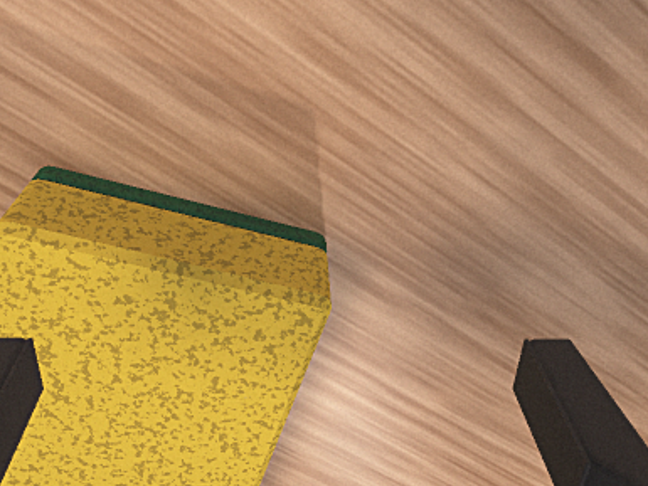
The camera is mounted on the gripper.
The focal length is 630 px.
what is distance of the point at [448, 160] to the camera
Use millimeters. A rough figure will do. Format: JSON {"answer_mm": 152}
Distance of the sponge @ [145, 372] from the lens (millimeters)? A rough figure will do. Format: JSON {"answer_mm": 147}
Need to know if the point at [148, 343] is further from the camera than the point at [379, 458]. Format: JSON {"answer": false}
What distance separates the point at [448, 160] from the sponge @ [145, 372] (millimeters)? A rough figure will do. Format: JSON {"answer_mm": 87}
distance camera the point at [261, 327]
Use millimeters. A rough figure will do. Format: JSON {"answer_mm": 141}
